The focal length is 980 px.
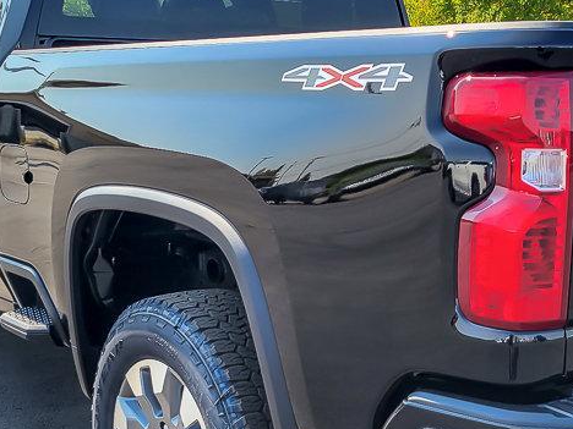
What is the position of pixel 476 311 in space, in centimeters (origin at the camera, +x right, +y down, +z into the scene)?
(37, 19, 187)

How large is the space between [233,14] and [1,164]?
1.10 meters

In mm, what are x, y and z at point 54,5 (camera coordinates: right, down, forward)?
(-819, -742, 3602)

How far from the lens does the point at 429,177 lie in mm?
1916

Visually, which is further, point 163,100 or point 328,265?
point 163,100

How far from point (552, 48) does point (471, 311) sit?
52 centimetres

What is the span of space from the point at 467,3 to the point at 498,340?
11.9m

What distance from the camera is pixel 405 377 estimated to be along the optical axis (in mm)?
1989

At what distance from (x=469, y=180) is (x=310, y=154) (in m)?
0.42

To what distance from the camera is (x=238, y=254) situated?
7.64ft

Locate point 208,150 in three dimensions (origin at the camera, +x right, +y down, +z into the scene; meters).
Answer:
(-0.19, -0.15, 2.43)

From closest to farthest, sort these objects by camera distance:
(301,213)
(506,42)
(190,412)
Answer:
(506,42)
(301,213)
(190,412)

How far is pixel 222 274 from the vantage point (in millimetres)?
3017

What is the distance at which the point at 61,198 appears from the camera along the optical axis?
10.0 ft

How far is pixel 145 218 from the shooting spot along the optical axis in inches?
119

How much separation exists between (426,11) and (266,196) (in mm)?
11931

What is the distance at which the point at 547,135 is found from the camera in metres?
1.82

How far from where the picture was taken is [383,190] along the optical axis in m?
2.00

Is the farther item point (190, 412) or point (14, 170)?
point (14, 170)

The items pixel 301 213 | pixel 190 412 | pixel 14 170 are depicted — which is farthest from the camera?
pixel 14 170

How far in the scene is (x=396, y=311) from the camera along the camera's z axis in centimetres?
199

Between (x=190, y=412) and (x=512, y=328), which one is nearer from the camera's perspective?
(x=512, y=328)

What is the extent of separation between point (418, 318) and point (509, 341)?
0.20m
